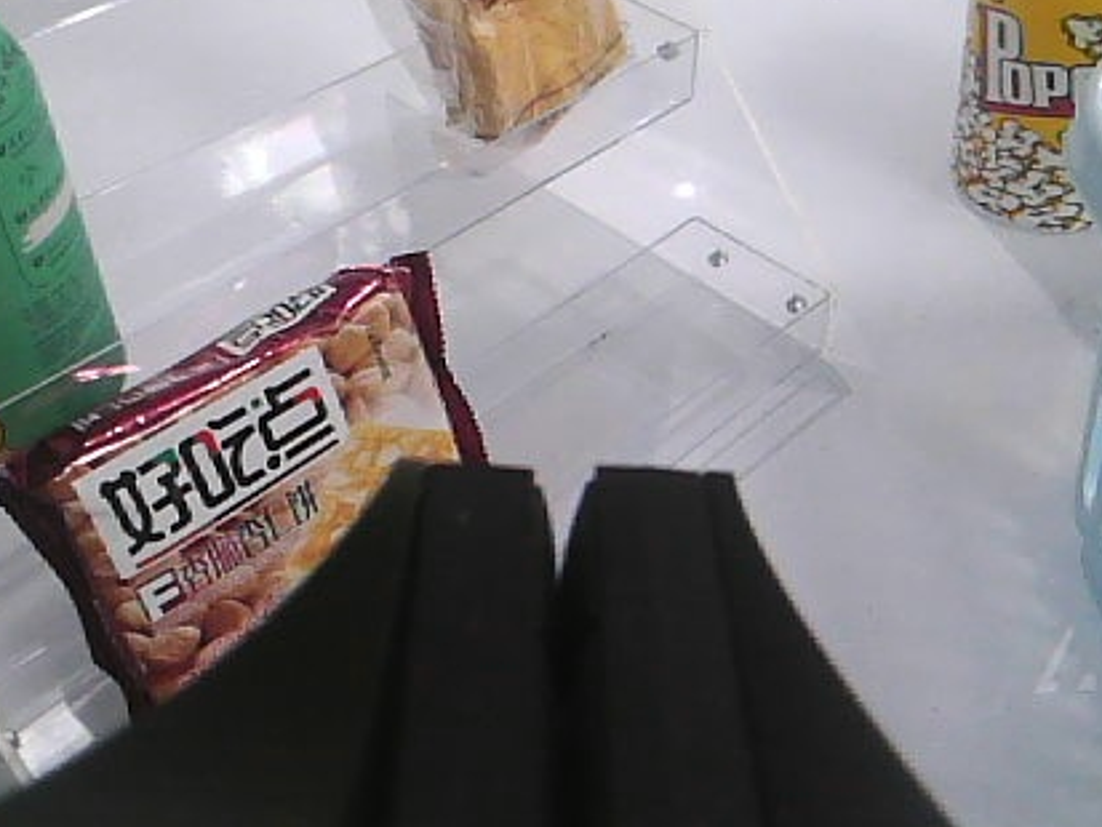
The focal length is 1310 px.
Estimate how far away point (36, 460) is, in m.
0.366
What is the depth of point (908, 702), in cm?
43.8
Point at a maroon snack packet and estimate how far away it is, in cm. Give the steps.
Position in the image: (180, 508)
Opposite edges: (71, 589), (445, 362)
Span in pixels = sqrt((445 - 71)^2 + (589 - 362)^2) = 437 px
Real span: about 13.1 cm
Depth = focal length * real span / span in pixels = 1310 * 13.1 / 437 = 39.3 cm
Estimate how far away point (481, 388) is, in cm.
55.5
